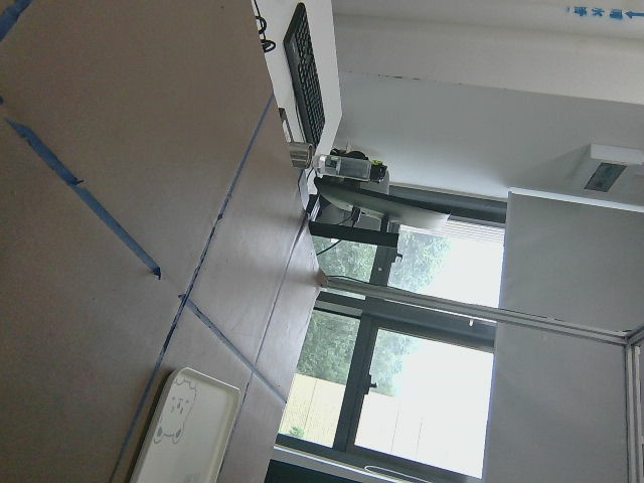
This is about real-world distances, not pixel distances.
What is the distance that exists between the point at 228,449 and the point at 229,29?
756 millimetres

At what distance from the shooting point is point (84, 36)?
0.391 meters

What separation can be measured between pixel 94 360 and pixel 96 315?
0.049m

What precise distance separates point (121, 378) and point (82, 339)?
96 millimetres

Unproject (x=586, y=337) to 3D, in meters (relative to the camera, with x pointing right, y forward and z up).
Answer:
(0.756, 1.341, -0.268)

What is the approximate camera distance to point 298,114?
1.299 meters

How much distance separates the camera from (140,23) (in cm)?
45.7

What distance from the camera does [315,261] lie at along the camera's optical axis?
1380mm

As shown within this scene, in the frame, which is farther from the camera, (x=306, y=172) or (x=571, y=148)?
(x=571, y=148)

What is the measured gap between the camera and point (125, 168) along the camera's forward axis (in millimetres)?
474

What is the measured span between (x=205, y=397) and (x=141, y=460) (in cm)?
18.2

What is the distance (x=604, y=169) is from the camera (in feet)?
8.304

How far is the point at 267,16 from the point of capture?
0.983 metres

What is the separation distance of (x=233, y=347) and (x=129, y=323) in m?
0.352

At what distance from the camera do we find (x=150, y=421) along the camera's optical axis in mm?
608

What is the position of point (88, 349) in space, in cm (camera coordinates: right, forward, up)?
(-23.3, 46.5, -10.5)

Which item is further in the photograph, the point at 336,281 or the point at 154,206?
the point at 336,281

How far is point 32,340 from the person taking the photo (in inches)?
15.54

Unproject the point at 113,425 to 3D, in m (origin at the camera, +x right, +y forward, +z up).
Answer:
(-0.237, 0.530, -0.205)

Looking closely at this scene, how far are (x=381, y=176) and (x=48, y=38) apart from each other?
1.287 metres

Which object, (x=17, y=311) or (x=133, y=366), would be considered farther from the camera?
(x=133, y=366)

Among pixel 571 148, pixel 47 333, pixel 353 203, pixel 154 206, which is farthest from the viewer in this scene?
pixel 571 148

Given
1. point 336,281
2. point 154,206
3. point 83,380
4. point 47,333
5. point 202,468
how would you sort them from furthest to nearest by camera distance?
point 336,281, point 202,468, point 154,206, point 83,380, point 47,333
